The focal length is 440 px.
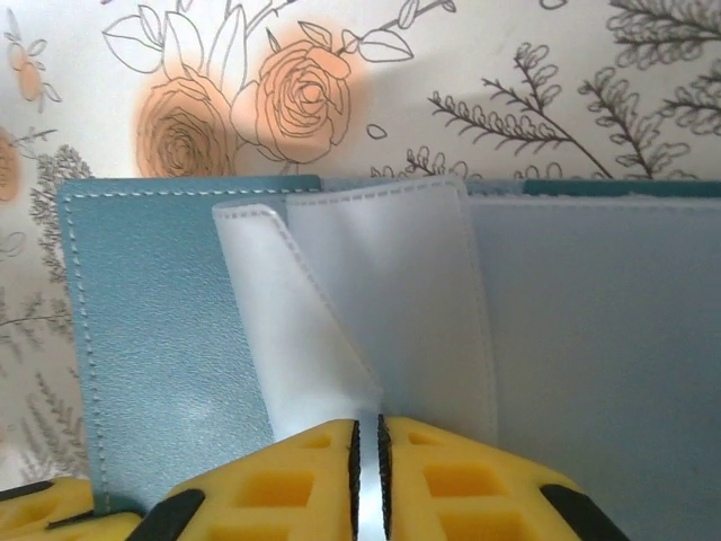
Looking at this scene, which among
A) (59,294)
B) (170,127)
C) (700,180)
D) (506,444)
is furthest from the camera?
(59,294)

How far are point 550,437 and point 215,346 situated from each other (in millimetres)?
72

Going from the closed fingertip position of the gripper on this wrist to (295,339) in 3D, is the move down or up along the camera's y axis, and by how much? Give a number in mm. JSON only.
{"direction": "up", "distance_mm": 21}

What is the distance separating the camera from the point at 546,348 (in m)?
0.080

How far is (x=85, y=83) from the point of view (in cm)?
13.4

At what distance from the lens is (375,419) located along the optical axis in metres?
0.093

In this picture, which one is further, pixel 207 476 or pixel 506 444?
pixel 506 444

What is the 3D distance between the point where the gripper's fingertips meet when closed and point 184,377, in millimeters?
45

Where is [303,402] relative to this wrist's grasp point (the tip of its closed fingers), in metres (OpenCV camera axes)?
(-0.014, -0.007, 0.002)

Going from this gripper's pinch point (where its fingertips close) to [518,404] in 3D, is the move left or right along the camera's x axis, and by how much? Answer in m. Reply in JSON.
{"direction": "right", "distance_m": 0.029}

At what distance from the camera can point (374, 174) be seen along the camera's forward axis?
9.3cm

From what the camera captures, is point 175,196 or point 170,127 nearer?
point 175,196

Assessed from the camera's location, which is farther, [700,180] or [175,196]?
[175,196]

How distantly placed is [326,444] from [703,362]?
6.4cm

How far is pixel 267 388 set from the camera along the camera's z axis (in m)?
0.098

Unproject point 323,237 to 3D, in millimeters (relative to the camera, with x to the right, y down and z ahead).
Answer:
(-8, -7, 89)

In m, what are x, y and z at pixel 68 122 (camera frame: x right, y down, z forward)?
(-0.097, -0.048, 0.142)

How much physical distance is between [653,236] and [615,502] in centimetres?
5.0

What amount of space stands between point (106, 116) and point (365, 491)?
0.129 meters

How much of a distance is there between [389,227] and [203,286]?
1.72 inches

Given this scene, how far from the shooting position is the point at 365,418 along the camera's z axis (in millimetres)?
94

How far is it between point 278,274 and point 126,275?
36 millimetres

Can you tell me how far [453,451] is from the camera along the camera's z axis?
0.240ft

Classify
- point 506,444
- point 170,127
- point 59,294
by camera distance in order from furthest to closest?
point 59,294, point 170,127, point 506,444

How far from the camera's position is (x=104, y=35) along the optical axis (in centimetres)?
12.6

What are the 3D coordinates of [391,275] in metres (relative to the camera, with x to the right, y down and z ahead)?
(0.005, 0.001, 0.087)

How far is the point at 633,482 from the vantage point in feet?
0.257
